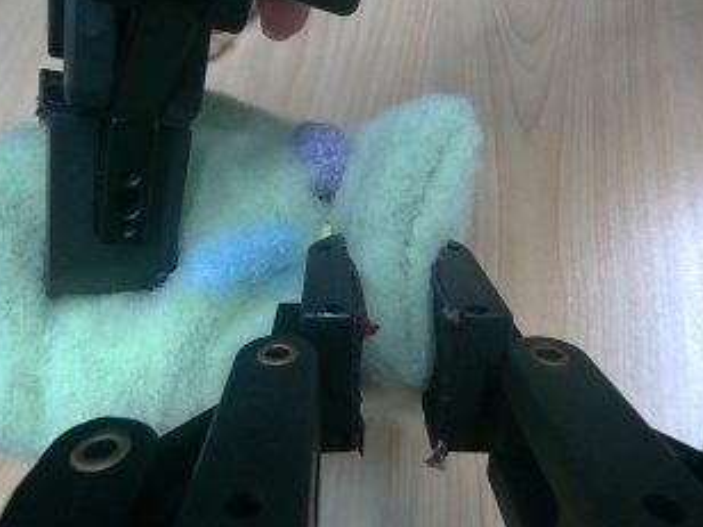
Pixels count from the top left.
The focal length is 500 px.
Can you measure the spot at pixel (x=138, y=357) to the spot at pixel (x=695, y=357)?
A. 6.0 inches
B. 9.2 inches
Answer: A
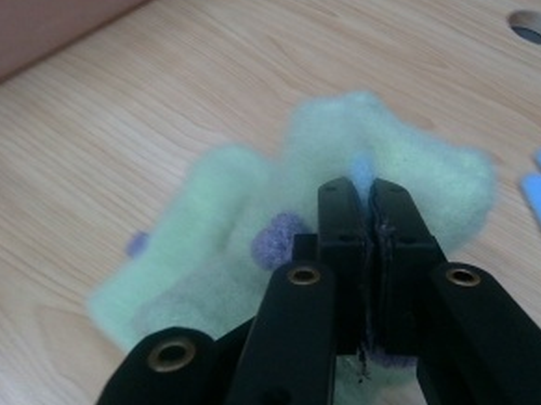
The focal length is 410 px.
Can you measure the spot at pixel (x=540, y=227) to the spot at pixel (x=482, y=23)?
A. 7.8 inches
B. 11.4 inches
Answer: A
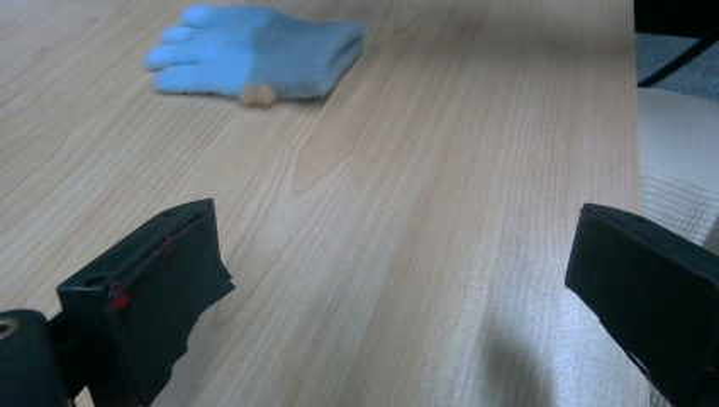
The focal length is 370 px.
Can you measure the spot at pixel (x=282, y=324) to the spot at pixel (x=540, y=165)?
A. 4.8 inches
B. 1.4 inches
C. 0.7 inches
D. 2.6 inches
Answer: A
